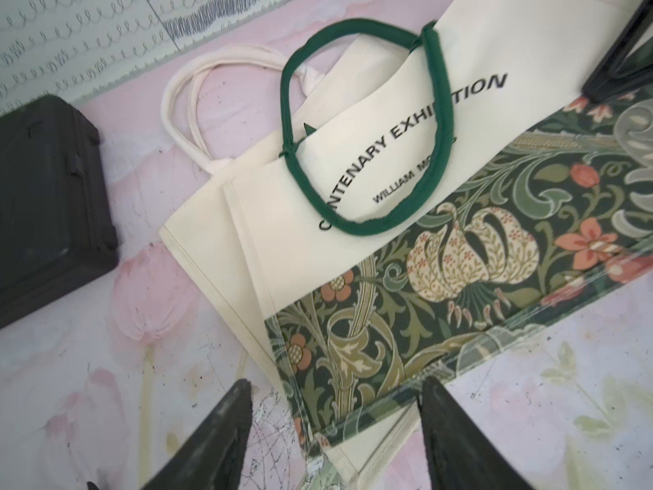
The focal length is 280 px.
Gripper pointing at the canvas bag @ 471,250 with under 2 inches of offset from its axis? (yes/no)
No

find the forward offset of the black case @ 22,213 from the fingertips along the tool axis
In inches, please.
7.9 inches or so.

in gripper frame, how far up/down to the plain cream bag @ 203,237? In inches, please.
Move 2.3 inches down.

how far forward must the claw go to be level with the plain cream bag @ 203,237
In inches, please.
8.9 inches or so.

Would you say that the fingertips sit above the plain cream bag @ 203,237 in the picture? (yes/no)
No.

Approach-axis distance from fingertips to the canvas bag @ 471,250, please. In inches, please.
4.4 inches along the approach axis.

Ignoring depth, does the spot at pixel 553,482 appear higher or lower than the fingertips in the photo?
In the photo, the spot at pixel 553,482 appears lower than the fingertips.

